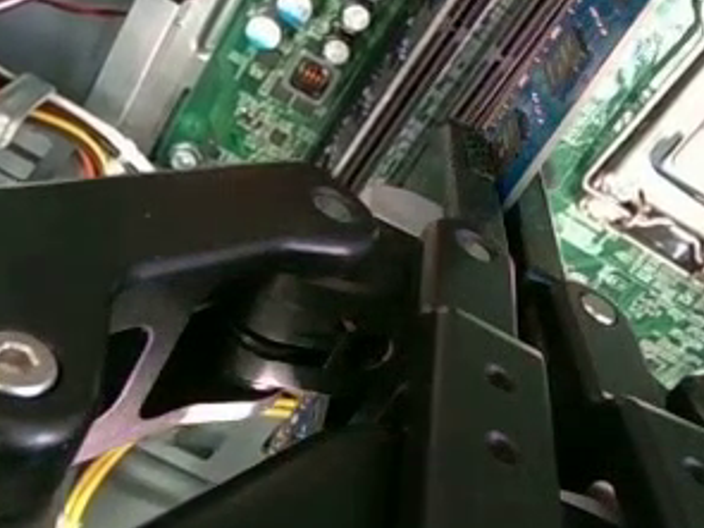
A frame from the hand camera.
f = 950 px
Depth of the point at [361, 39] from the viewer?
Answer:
211 mm
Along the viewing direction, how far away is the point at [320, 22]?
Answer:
213 mm
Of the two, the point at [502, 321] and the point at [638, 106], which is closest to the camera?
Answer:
the point at [502, 321]
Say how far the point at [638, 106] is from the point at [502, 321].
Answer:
125 mm
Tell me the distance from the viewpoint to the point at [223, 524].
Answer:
74 mm
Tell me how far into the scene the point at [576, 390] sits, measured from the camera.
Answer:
111 mm
